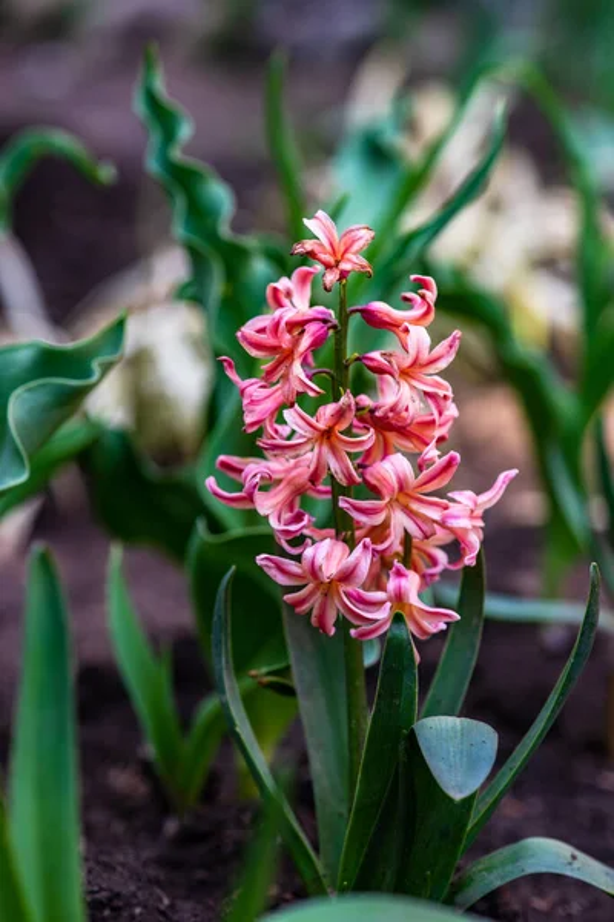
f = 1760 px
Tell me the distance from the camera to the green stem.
47cm
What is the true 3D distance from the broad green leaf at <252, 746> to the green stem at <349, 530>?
7cm
